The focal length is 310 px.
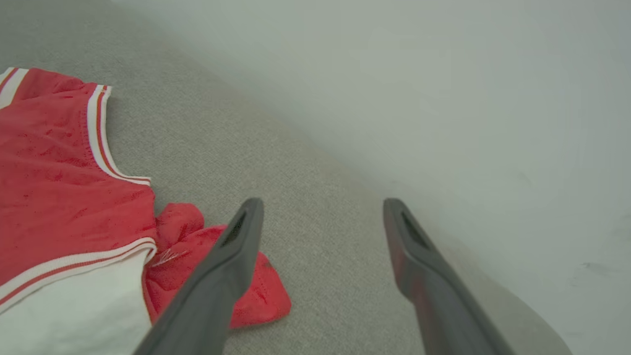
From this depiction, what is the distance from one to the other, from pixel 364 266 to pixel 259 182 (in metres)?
0.14

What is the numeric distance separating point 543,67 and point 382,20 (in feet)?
0.76

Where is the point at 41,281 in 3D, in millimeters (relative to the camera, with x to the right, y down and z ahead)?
(-156, 59, 165)

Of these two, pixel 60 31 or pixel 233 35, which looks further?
pixel 233 35

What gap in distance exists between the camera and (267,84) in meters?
0.62

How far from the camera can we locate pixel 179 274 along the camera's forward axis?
21.2 centimetres

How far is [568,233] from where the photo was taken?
0.47 m

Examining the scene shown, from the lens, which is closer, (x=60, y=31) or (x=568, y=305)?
(x=60, y=31)

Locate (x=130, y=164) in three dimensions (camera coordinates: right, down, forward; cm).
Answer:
(-17.3, -1.3, 28.2)

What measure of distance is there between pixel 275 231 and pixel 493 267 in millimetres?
480

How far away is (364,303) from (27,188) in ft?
0.93

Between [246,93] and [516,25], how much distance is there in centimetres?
49.1

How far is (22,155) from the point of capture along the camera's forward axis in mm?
221

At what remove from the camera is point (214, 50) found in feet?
2.12

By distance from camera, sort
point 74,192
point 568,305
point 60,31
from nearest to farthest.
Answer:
point 74,192 → point 60,31 → point 568,305

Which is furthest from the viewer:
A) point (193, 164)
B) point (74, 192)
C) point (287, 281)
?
point (193, 164)

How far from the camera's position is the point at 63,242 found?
186 mm

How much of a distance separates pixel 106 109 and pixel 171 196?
129 millimetres

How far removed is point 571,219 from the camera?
1.495ft

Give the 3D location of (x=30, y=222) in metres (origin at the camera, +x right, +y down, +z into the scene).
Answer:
(-0.185, 0.029, 0.190)

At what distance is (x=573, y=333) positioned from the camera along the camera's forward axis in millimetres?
540

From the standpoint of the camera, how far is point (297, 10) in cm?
51.7

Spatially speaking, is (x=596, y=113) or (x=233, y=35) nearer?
(x=596, y=113)
